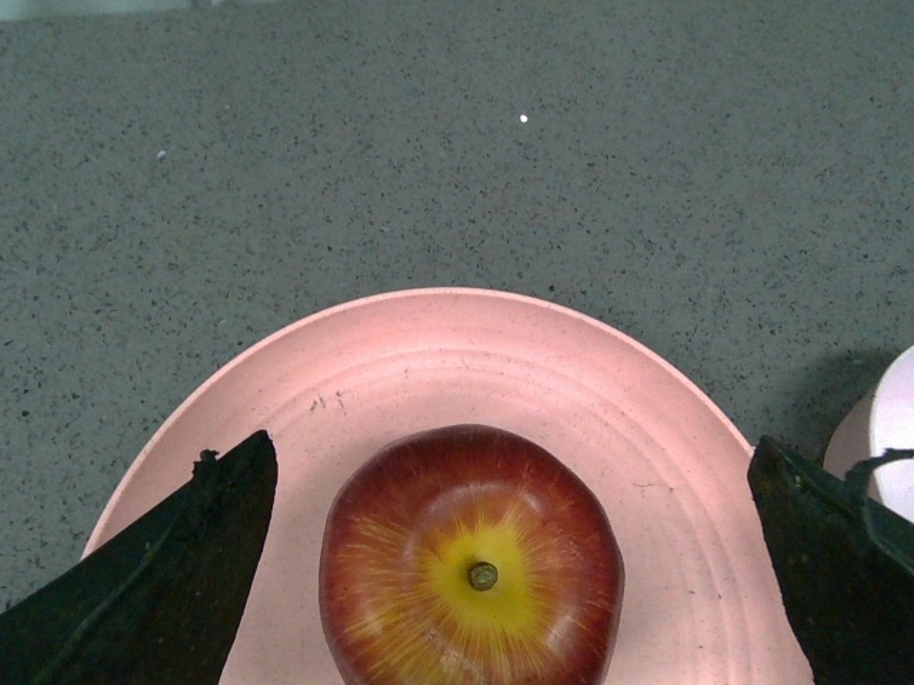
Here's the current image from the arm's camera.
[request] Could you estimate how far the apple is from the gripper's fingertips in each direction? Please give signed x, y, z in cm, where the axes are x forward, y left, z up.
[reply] [2.2, 0.7, -2.7]
